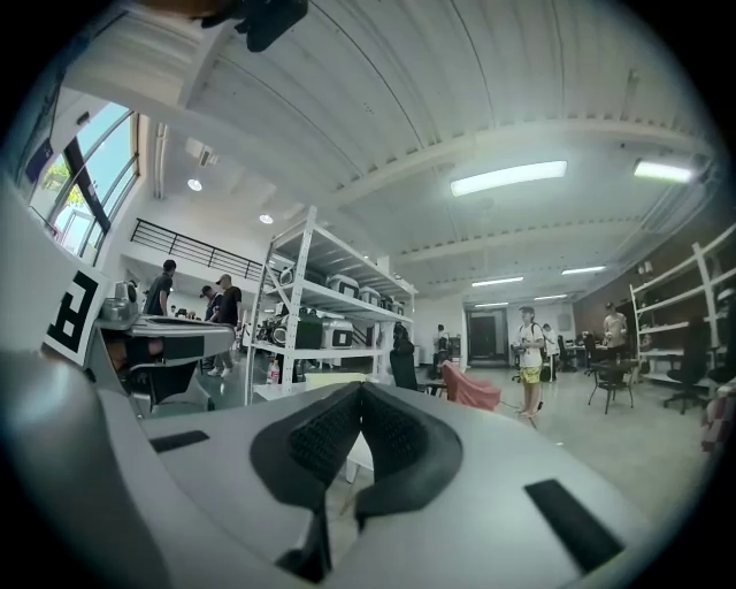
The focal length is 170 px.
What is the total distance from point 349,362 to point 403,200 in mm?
4519

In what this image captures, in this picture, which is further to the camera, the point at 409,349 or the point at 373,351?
the point at 409,349

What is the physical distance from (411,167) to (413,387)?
225.6 centimetres

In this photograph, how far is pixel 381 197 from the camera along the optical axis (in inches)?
80.19

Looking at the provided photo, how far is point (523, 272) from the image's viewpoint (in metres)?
3.467

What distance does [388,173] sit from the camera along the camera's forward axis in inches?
60.17

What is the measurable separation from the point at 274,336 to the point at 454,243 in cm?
309.5

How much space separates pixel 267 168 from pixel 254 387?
6.728 feet

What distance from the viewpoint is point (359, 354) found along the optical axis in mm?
1363

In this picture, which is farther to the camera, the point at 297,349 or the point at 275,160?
the point at 275,160

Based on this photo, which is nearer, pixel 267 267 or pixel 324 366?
pixel 267 267

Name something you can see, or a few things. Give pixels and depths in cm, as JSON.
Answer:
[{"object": "pink chair", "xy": [472, 388], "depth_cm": 159.7}]

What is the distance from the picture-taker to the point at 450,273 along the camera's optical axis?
4115mm

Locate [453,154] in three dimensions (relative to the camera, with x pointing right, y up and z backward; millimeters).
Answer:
(777, 1246, -1163)

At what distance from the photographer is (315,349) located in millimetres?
1172

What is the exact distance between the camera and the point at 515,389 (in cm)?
290.8

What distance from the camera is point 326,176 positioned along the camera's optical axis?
5.734 ft

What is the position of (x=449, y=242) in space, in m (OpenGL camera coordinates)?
(1.519, 0.997, -2.864)
